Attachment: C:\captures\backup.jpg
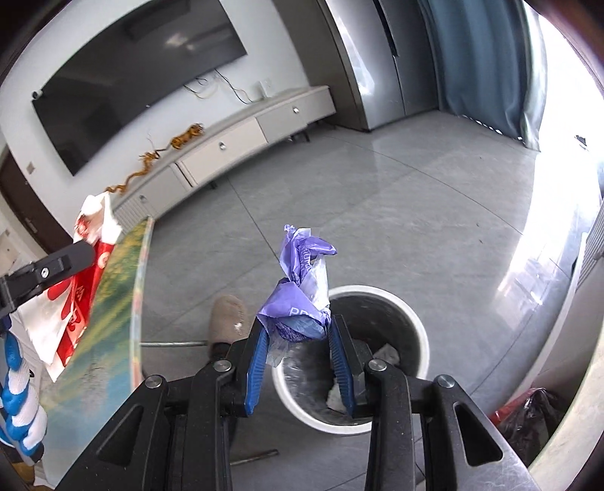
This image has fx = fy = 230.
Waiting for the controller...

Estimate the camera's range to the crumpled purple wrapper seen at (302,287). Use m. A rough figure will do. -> About 0.13 m from the camera.
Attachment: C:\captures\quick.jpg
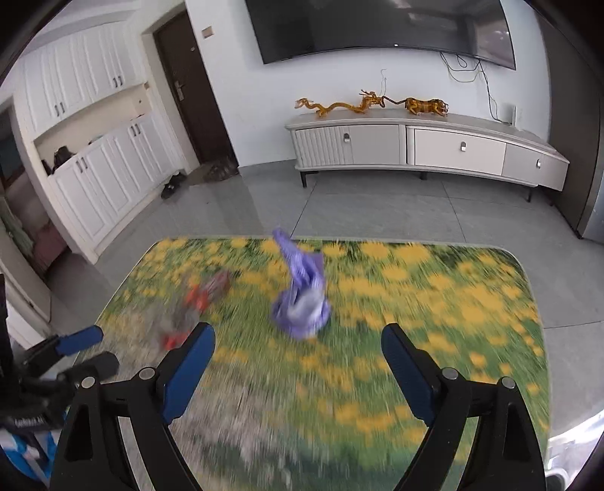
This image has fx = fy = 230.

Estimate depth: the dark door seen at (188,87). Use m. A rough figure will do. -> 1.75 m.
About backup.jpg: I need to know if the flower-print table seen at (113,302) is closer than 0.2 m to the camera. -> No
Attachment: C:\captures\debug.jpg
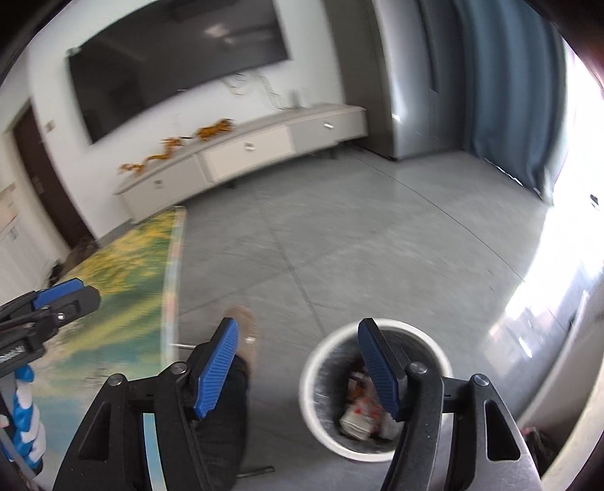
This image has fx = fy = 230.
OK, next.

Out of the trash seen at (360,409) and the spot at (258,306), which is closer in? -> It's the trash seen at (360,409).
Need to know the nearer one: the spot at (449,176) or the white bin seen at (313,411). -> The white bin seen at (313,411).
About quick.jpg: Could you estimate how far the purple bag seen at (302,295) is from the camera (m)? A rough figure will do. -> I'd say 0.17 m.
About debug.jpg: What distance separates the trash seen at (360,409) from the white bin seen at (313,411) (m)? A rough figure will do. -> That's roughly 0.14 m.
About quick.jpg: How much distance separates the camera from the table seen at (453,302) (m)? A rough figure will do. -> Depth: 0.18 m.
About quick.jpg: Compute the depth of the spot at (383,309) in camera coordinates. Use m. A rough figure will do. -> Roughly 0.20 m from the viewpoint.
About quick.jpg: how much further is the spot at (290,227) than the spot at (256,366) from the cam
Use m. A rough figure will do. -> Estimated 0.93 m.
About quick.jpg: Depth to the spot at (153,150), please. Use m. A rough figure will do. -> I'd say 1.94 m.
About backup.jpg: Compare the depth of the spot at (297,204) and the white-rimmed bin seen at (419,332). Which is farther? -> The spot at (297,204), by depth.
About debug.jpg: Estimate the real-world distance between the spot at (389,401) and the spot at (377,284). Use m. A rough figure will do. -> 0.75 m
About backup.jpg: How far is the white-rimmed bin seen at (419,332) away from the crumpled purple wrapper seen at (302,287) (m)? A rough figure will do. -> Just about 0.28 m.
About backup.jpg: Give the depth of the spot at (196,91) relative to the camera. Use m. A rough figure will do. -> 1.20 m from the camera.
